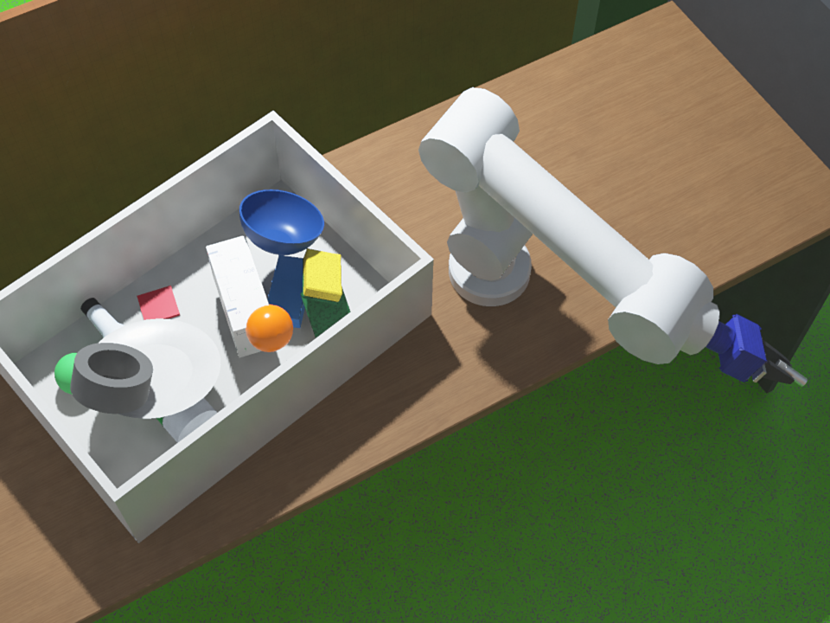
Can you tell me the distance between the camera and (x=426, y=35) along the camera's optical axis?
8.401 ft

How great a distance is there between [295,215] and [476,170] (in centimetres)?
38.6

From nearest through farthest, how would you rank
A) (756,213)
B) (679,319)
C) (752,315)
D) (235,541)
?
(679,319)
(235,541)
(756,213)
(752,315)

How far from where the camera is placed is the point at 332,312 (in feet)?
6.315

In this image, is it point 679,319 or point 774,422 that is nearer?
point 679,319

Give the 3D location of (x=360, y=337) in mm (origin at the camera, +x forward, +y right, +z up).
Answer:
(1864, -85, -41)

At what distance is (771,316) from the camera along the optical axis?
8.399ft

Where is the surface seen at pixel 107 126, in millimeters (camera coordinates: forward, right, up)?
(2279, -588, 353)

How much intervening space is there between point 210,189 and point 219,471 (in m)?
0.487

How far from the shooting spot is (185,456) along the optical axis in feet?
5.616

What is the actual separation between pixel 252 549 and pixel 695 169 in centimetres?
120.6

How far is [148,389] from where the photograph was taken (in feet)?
5.820

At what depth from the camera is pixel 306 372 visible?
1.809 metres

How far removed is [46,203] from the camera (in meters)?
2.357

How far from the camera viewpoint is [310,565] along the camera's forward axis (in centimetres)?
251.7

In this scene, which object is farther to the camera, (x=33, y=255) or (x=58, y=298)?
(x=33, y=255)

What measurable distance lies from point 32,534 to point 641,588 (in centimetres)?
128.2
